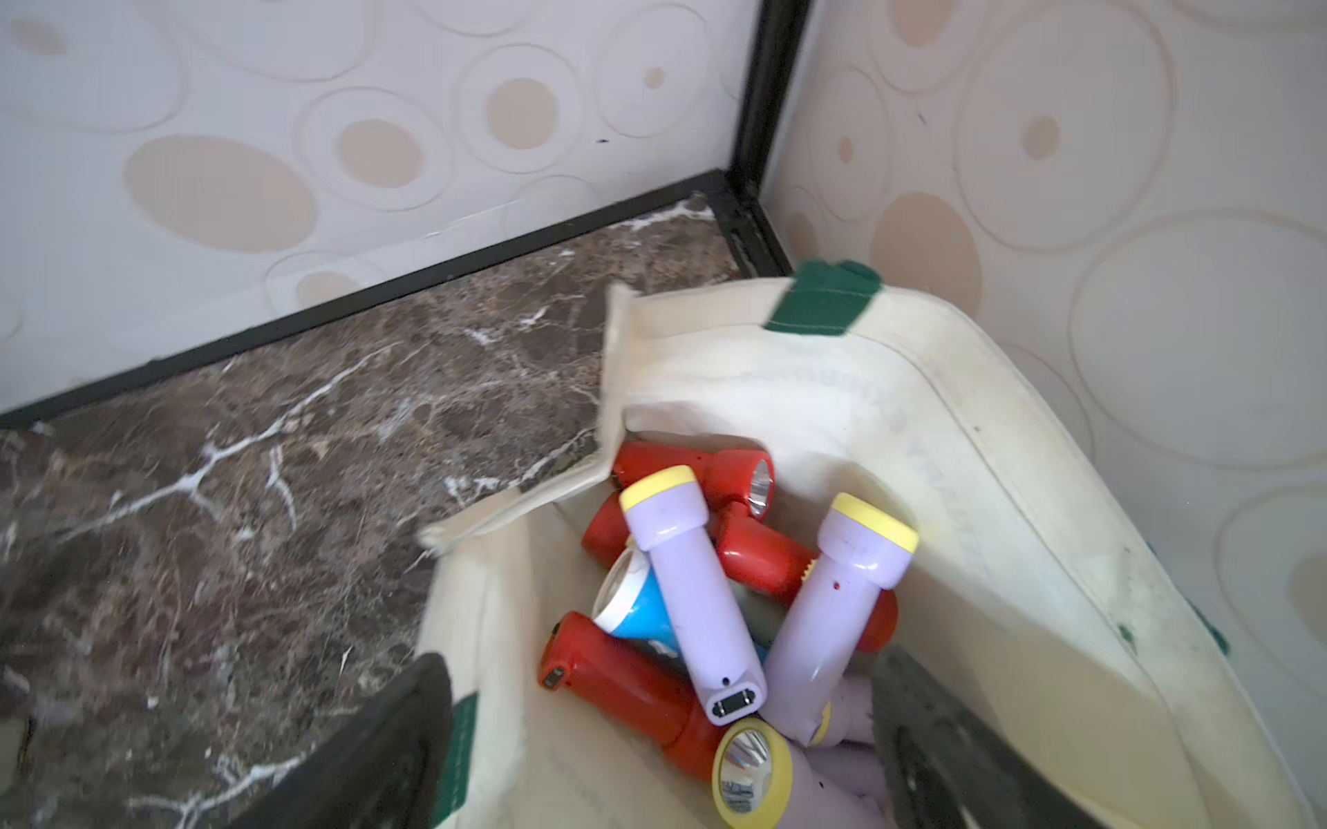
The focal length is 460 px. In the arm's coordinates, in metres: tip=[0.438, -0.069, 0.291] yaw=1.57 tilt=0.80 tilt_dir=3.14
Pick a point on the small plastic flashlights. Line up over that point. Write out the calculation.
Small plastic flashlights: at (690, 573)
Going straight down, the gripper lands at: (662, 621)
Gap right in the image ≈ 0.014 m
Gap up in the image ≈ 0.023 m
Image right, in the arm's axes = (cos(yaw), sin(yaw)) = (cos(1.57), sin(1.57)) = (0.001, 1.000)
Image up, in the arm's axes = (-sin(yaw), cos(yaw)) = (-1.000, 0.001)
Move = gap right × image right + gap up × image up = 0.014 × (0.001, 1.000) + 0.023 × (-1.000, 0.001) = (-0.023, 0.014) m
Target = tip + move = (0.438, -0.069) + (-0.023, 0.014) = (0.415, -0.055) m
Distance to move = √((-0.023)² + 0.014²) = 0.027 m
Already lined up (within 0.02 m)? 0.027 ≥ 0.02, so no
